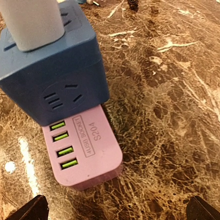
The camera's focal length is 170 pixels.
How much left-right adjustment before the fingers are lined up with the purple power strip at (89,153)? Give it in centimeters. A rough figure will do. 2 cm to the left
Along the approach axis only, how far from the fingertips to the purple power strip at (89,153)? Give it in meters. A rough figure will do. approx. 0.03 m
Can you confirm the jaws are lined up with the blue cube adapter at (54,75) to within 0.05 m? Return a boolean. false
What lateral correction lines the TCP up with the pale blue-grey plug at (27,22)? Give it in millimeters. 41 mm to the left
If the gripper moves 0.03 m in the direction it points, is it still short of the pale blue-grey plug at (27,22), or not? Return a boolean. false
